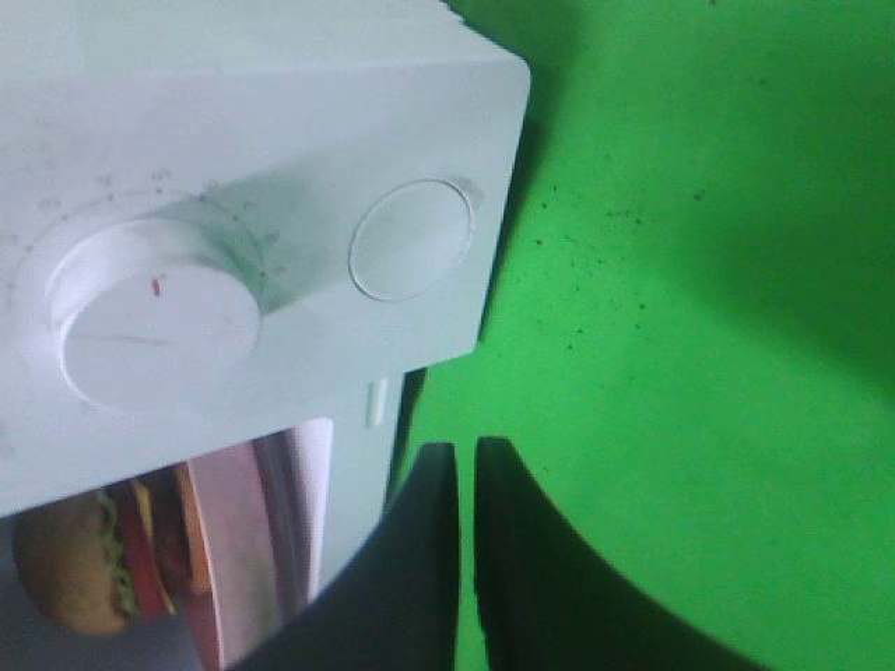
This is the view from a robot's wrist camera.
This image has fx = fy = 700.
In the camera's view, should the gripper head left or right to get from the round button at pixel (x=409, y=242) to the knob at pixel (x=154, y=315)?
Left.

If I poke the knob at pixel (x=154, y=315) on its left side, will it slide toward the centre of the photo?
Yes.

